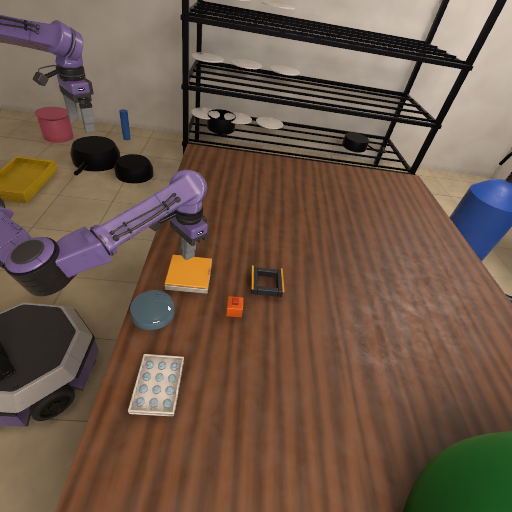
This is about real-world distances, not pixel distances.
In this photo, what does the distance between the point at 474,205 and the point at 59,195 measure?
299.0 centimetres

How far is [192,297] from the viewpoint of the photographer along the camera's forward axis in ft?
3.23

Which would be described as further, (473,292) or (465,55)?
(465,55)

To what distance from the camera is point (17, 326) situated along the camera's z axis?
4.596ft

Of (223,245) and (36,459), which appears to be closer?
(223,245)

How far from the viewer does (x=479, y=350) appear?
99.6 centimetres

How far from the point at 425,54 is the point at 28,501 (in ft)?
10.92

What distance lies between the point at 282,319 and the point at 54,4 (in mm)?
3505

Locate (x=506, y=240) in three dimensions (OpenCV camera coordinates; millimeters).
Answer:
(2275, -141, 2954)

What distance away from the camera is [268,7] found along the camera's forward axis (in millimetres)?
2825

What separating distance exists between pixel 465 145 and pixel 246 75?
2.56 metres

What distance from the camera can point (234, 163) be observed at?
5.370 ft

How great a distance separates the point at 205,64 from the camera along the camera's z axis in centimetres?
305.3

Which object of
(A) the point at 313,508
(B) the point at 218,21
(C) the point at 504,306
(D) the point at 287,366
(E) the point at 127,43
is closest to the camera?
(A) the point at 313,508

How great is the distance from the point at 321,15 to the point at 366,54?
0.55 meters

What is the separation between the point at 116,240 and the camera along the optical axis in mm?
636

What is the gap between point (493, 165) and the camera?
3839 mm

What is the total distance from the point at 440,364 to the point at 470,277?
48.3cm

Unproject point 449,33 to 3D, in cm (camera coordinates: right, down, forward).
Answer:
(175.7, -202.0, 295.3)

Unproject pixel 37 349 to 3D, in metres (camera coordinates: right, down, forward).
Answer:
(-0.900, 0.385, 1.340)

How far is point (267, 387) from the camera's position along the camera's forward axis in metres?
0.81

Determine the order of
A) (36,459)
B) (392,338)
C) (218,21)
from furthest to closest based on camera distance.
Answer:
1. (218,21)
2. (36,459)
3. (392,338)

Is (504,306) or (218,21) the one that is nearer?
(504,306)
